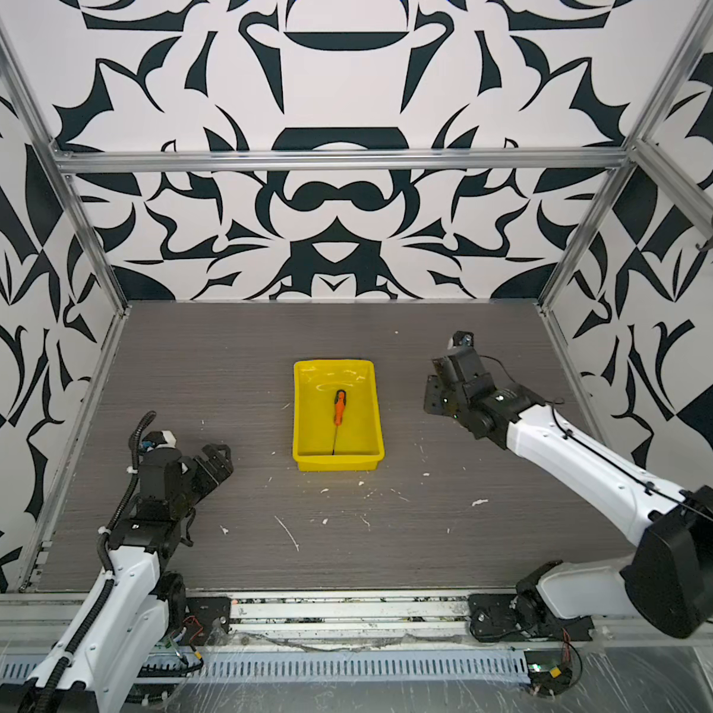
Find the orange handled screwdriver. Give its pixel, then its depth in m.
(340, 399), 1.007 m
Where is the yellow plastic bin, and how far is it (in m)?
(337, 426), 0.983 m
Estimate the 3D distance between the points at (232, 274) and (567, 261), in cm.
86.9
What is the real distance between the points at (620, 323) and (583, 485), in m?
0.649
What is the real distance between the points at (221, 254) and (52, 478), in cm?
64.1
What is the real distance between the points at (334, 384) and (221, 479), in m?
0.380
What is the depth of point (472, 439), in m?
0.674
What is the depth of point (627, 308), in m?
0.979
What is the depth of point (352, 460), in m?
0.877
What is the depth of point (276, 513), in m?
0.875
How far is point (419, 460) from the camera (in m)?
0.950
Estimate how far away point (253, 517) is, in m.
0.880
